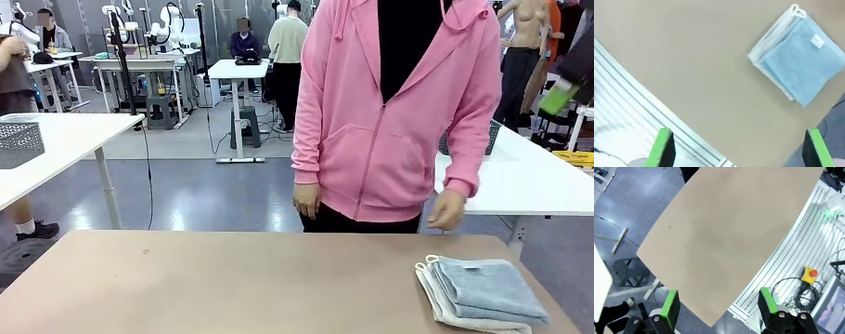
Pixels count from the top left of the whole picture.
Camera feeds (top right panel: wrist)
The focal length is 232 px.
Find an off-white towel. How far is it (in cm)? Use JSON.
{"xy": [768, 44], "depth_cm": 58.8}
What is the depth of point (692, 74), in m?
0.618
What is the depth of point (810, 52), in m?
0.579
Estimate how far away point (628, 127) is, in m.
0.757
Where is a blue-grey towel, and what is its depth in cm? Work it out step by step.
Pixel: (803, 60)
Edge pixels: (770, 28), (825, 83)
Apparent size = sqrt((825 - 770)^2 + (83 - 28)^2) = 78 px
Actual size: about 20.4 cm
Depth = focal length * actual size / apparent size = 232 * 20.4 / 78 = 60.7 cm
